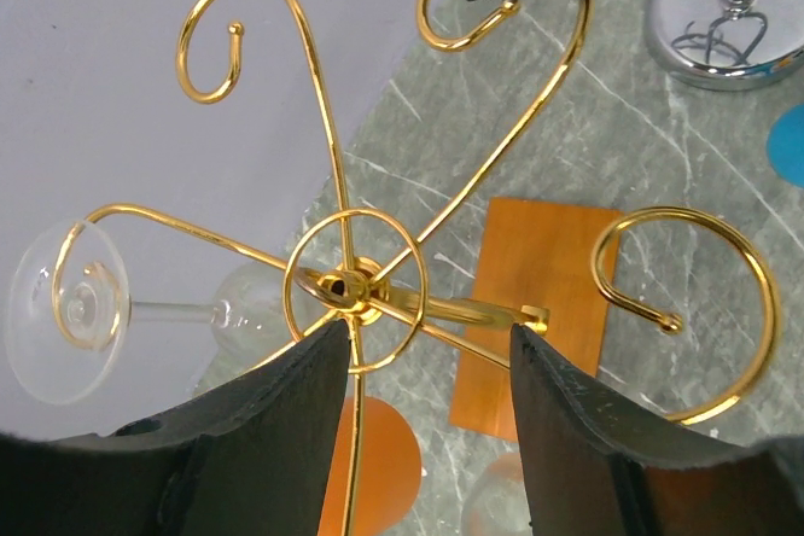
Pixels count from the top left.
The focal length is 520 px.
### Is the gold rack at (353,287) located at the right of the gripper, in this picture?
No

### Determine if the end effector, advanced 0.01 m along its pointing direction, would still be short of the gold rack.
Yes

